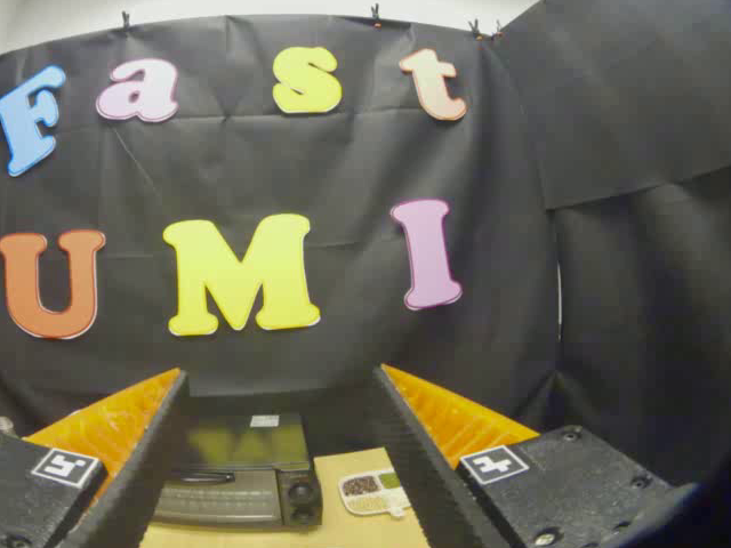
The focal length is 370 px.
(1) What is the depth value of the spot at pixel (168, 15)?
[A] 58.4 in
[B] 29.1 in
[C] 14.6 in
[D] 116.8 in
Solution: [B] 29.1 in
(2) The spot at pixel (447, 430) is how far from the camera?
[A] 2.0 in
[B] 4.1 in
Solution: [B] 4.1 in
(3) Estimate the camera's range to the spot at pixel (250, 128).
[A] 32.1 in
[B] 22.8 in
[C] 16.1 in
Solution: [A] 32.1 in
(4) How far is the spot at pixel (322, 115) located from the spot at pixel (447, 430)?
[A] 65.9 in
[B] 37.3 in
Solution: [B] 37.3 in
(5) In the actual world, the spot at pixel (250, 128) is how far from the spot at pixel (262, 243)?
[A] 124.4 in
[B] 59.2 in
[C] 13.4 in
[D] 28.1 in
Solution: [C] 13.4 in
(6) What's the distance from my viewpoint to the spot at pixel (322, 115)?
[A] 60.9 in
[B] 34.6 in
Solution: [B] 34.6 in
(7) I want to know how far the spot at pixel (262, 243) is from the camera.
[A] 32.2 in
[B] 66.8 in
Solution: [A] 32.2 in
